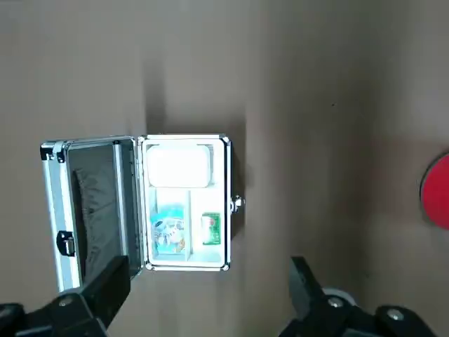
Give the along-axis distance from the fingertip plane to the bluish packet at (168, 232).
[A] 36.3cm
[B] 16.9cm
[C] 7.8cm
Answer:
[A] 36.3cm
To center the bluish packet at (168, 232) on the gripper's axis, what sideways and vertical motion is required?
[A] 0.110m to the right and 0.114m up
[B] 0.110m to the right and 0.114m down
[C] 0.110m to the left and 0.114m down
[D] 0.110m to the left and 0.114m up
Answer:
[C] 0.110m to the left and 0.114m down
